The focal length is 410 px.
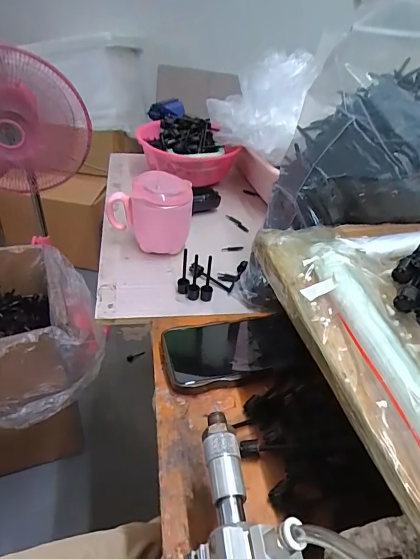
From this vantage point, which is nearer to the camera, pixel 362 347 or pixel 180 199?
pixel 362 347

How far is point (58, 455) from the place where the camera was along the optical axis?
3.272 ft

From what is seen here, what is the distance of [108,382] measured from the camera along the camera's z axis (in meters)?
1.219

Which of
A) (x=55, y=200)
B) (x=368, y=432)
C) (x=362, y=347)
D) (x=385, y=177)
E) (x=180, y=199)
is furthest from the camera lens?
(x=55, y=200)

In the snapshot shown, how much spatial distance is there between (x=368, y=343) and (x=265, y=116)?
47.0 cm

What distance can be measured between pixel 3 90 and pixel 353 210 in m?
0.845

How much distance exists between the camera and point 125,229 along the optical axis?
1.901ft

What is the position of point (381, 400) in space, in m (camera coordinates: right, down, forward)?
(0.095, 0.068, 0.227)

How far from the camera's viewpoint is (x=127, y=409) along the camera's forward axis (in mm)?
1177

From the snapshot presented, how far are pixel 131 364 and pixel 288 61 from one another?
968 millimetres

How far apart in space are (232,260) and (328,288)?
0.307 metres

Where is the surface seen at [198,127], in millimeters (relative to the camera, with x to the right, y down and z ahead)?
(-20, -269, 719)

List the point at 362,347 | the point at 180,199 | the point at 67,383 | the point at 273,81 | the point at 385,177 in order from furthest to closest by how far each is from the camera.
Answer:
the point at 67,383
the point at 273,81
the point at 180,199
the point at 385,177
the point at 362,347

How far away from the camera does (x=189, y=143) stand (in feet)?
2.293

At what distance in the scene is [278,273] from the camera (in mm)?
333

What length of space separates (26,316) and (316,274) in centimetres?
86.4

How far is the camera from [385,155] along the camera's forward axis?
1.198ft

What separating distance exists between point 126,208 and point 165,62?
43.42 inches

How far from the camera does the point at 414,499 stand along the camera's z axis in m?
0.191

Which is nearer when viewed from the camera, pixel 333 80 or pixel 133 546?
pixel 333 80

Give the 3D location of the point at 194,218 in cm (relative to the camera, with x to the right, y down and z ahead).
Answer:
(-2.5, -10.0, 66.3)

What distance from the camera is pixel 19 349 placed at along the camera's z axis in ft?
2.508

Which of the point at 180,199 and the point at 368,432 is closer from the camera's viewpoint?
the point at 368,432
